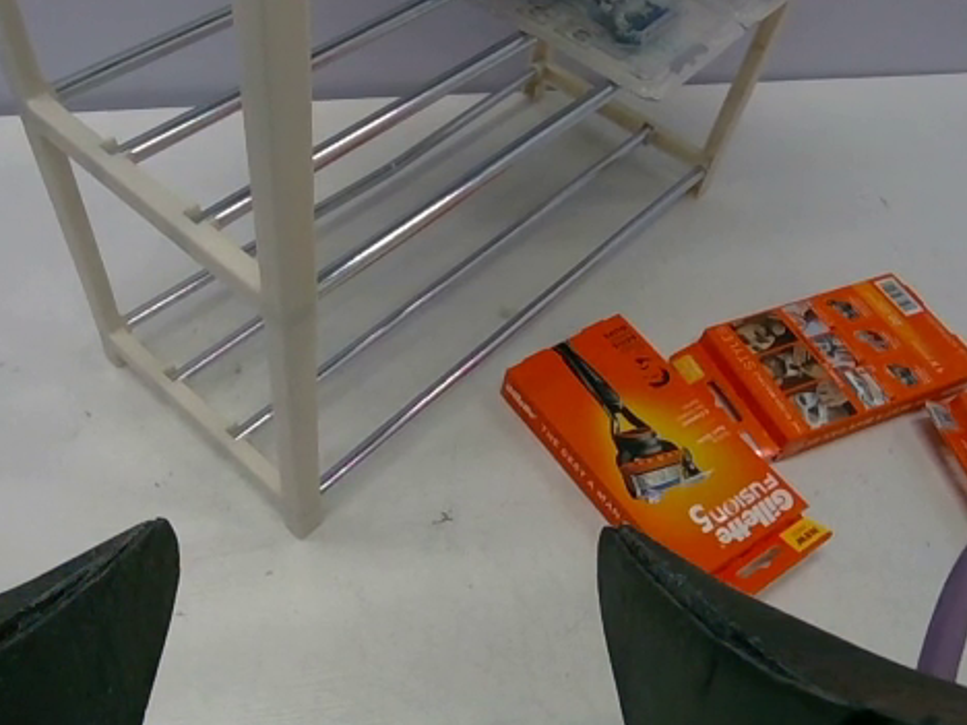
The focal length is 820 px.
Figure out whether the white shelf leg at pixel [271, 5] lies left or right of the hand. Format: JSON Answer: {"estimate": "left"}
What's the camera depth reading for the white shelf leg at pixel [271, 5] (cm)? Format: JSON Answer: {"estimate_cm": 20.8}
